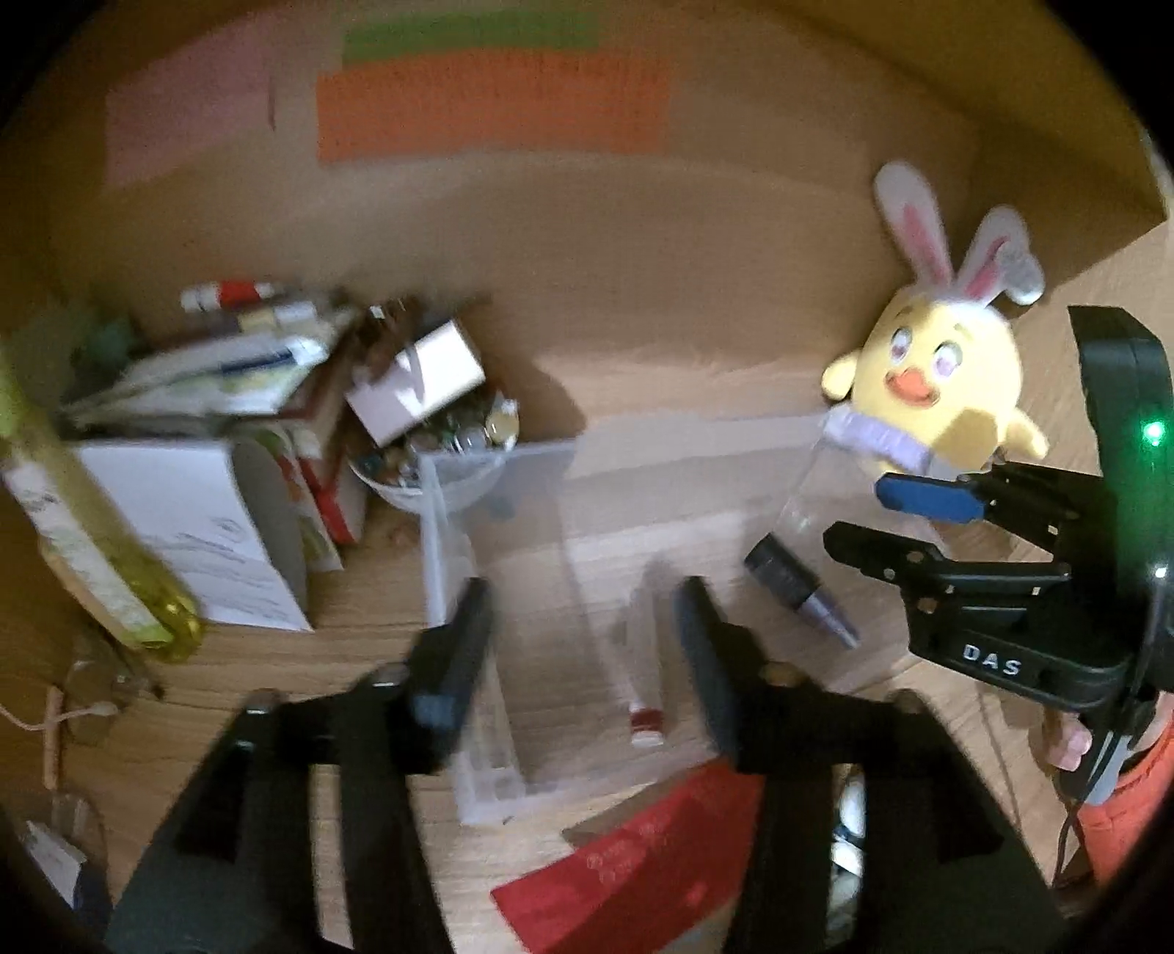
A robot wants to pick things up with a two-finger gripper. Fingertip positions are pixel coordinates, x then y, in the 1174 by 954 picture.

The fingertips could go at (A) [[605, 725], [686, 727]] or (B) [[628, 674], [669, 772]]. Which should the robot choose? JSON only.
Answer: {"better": "A", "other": "slips"}

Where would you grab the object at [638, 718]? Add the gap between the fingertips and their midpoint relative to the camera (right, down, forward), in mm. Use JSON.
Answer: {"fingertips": [[620, 661], [677, 666]], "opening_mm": 30, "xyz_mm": [32, 96, 218]}

